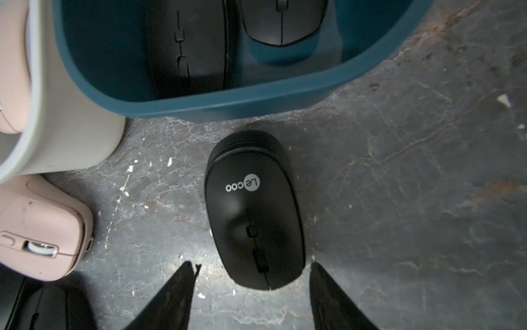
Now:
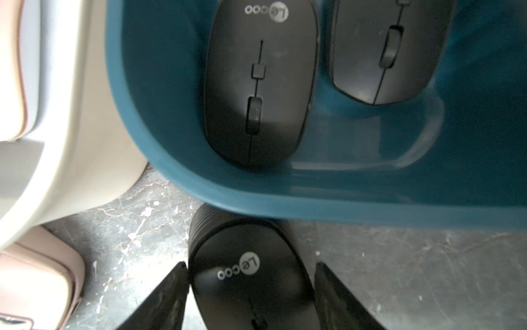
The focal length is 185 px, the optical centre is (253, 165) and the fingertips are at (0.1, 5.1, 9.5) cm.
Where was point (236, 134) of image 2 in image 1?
[175, 89]
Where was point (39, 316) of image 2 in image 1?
[62, 244]
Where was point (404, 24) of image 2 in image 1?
out of view
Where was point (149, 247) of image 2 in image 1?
[135, 195]
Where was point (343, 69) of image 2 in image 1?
[251, 21]
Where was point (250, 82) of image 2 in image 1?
[176, 45]
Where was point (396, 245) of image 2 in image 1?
[325, 165]
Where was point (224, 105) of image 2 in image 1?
[162, 68]
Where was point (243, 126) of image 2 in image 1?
[178, 81]
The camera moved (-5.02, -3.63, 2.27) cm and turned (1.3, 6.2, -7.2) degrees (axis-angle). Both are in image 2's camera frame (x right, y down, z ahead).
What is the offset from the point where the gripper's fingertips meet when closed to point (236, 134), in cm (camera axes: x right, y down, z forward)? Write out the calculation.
Match in image 1: (175, 89)
Lens distortion: small
Corrected for the turn = (175, 89) rotated by (-1.3, -6.2, 7.2) degrees = (162, 79)
Disparity in x = 162 - 236 = -74 px
Pixels from centre = 162 - 253 = -91 px
Depth = (focal length · move right - pixels from centre · move ahead) / disparity = (185 · (-5.02) - (-91) · 2.27) / (-74) = (-928.7 - (-206.57)) / (-74) = -722.13 / (-74) = 9.8 cm
Right of the camera = (x - centre x) · depth / focal length = (236 - 253) · 9.8 / 185 = -0.9 cm
Down from the camera = (y - centre y) · depth / focal length = (134 - 165) · 9.8 / 185 = -1.6 cm
From the fingertips = (right, down, depth) - fingertips = (-0.9, -1.6, 9.8) - (0.1, 5.1, 9.5) = (-1.0, -6.7, 0.3) cm
Is that point where the fingertips would close? no
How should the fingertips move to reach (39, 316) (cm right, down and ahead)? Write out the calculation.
Match in image 1: (62, 244)
Lens distortion: small
Corrected for the turn = (62, 244) rotated by (-1.3, -6.2, 7.2) degrees = (2, 231)
Disparity in y = 231 - 316 = -85 px
Pixels from centre = 231 - 165 = 66 px
Depth = (focal length · move down - pixels from centre · move ahead) / disparity = (185 · (-3.63) - 66 · 2.27) / (-85) = (-671.55 - 149.82) / (-85) = -821.37 / (-85) = 9.7 cm
Right of the camera ≈ -11.2 cm
Down from the camera ≈ 7.4 cm
From the fingertips = (right, down, depth) - fingertips = (-11.2, 7.4, 9.7) - (0.1, 5.1, 9.5) = (-11.3, 2.3, 0.2) cm
Is that point where the fingertips would close? no
